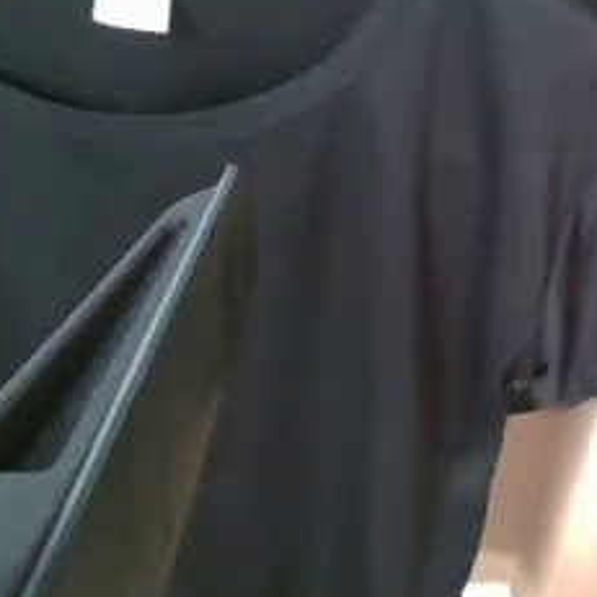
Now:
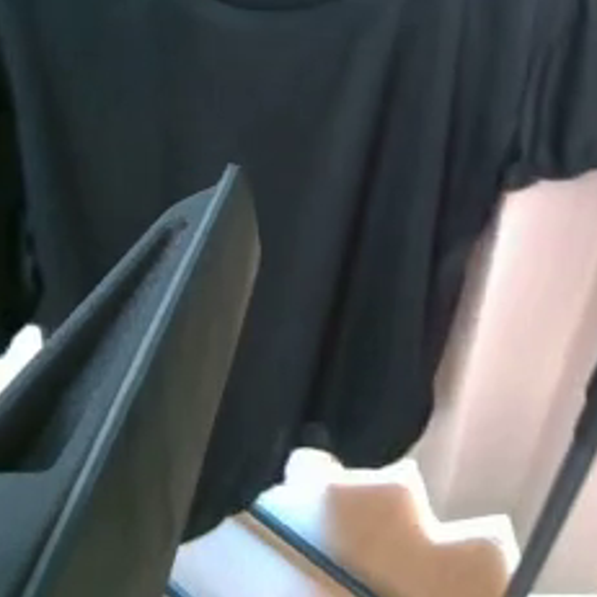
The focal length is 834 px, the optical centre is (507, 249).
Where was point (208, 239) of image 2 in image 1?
on the gripper
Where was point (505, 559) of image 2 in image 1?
out of view
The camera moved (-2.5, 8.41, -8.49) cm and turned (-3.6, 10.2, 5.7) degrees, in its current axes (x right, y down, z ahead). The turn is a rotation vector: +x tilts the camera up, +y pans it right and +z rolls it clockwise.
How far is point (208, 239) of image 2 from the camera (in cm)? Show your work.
In image 1: it moves with the camera, so can't triangulate
Depth by eye ~ 12.2 cm
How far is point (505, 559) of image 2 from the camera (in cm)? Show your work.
In image 1: out of view, so can't triangulate
Depth by eye ~ 131.6 cm
